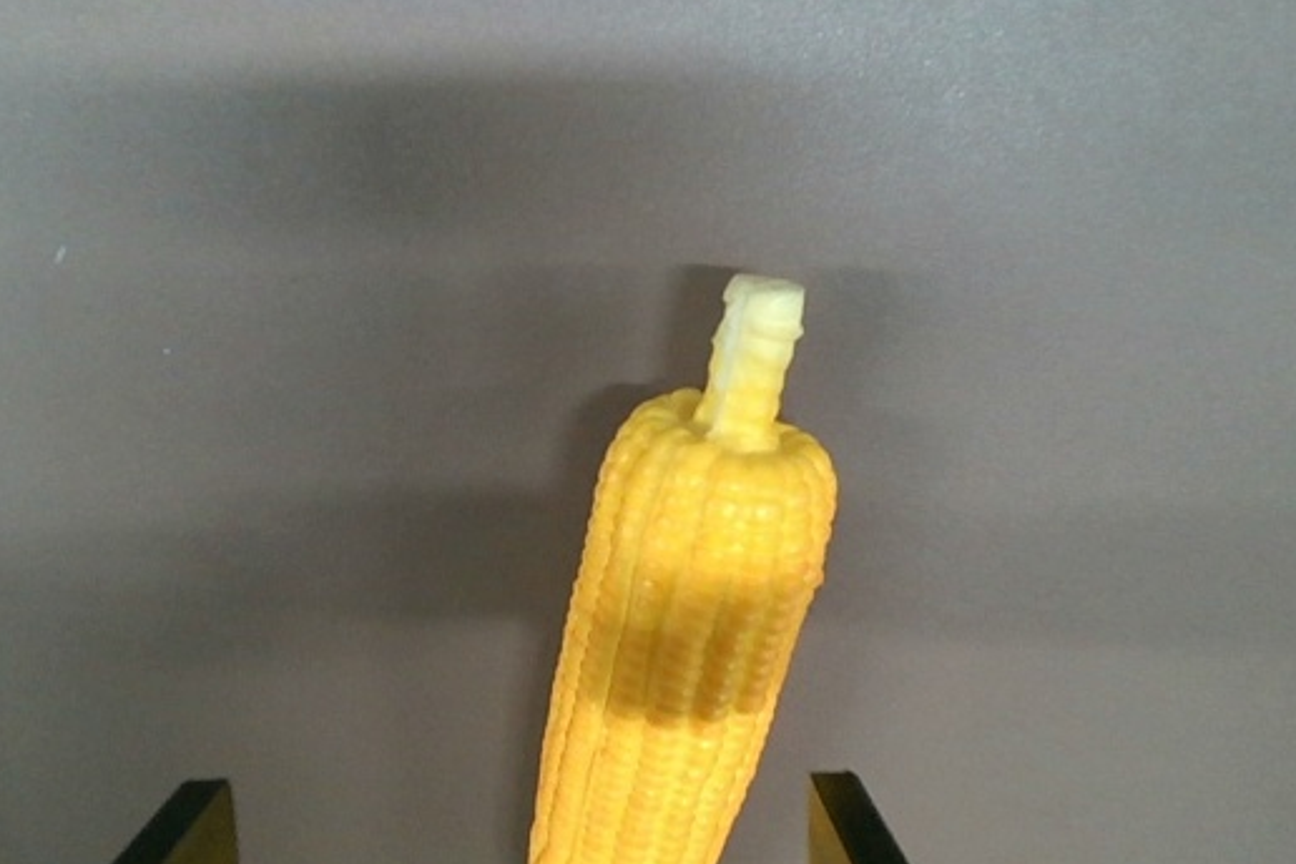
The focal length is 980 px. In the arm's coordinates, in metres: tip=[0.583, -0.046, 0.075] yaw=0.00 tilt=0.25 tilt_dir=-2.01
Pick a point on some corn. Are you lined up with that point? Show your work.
Corn: at (696, 631)
Spot straight below the gripper: (559, 637)
Gap right in the picture ~ 0.028 m
Gap up in the picture ~ 0.013 m
Picture right, in the arm's axes = (cos(yaw), sin(yaw)) = (cos(0.00), sin(0.00)) = (1.000, 0.000)
Picture up, in the arm's axes = (-sin(yaw), cos(yaw)) = (0.000, 1.000)
Move = gap right * picture right + gap up * picture up = 0.028 * (1.000, 0.000) + 0.013 * (0.000, 1.000) = (0.028, 0.013) m
Target = tip + move = (0.583, -0.046) + (0.028, 0.013) = (0.611, -0.033) m
Length of the move = sqrt(0.028**2 + 0.013**2) = 0.031 m
Lined up (within 0.02 m)? 0.031 >= 0.02, so no
